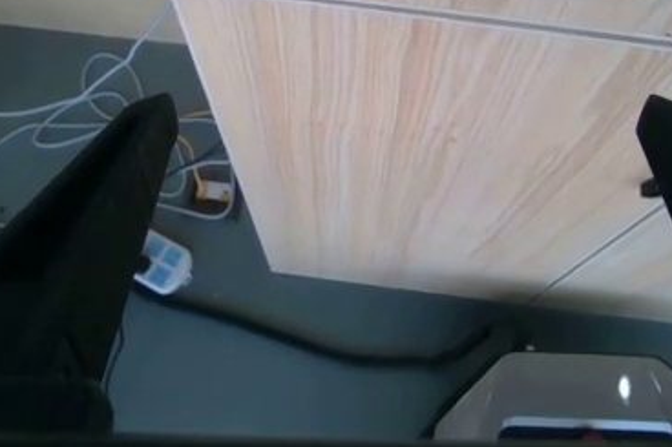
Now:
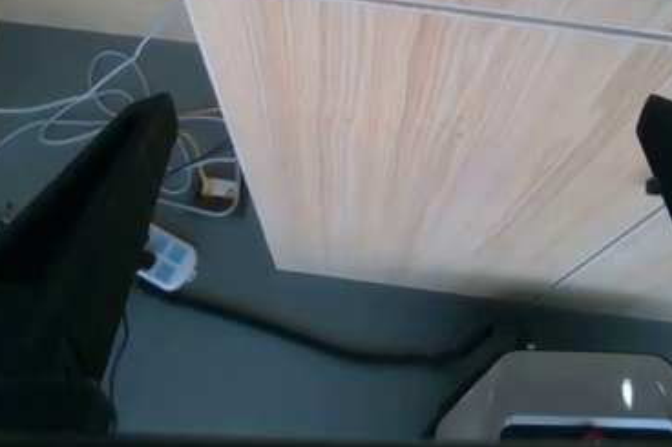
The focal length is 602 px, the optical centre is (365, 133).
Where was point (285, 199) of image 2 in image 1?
[279, 203]
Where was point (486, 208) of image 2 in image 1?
[481, 211]
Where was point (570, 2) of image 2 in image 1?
[563, 7]
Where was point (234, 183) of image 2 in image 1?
[229, 186]
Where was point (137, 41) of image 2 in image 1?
[131, 43]
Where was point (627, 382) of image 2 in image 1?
[624, 383]
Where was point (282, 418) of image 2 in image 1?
[278, 422]
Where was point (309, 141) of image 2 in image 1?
[302, 146]
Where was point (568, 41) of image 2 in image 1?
[561, 45]
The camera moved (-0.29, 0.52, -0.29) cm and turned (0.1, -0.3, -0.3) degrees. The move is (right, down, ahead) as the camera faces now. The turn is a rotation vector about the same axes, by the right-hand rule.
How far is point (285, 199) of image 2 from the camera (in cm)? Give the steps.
In image 1: (279, 203)
Lens distortion: small
With the camera's turn undone = (279, 203) rotated by (-0.1, 0.3, 0.3) degrees = (282, 204)
Shift in y = 204 - 199 = 5 px, too small to triangulate
Depth by eye ≈ 69.4 cm
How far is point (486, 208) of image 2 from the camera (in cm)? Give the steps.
In image 1: (481, 211)
Lens distortion: small
With the camera's turn undone = (481, 211) rotated by (-0.1, 0.3, 0.3) degrees = (484, 213)
Shift in y = 213 - 208 = 5 px, too small to triangulate
Depth by eye ≈ 65.8 cm
